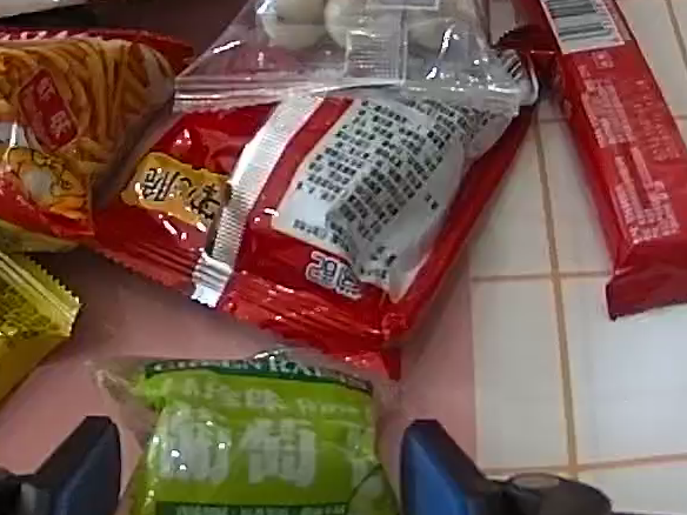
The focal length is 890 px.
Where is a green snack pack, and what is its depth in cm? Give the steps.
Location: (260, 459)
Edge pixels: (136, 468), (376, 450)
Apparent span = √((376 - 136)² + (468 - 450)²) = 241 px
Physical span ≈ 3.7 cm
Depth = focal length · physical span / apparent span = 890 · 3.7 / 241 = 13.7 cm
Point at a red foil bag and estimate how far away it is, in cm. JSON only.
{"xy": [665, 241], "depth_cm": 18.6}
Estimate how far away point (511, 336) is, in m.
0.20
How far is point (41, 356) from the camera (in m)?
0.21
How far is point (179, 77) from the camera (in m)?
0.24
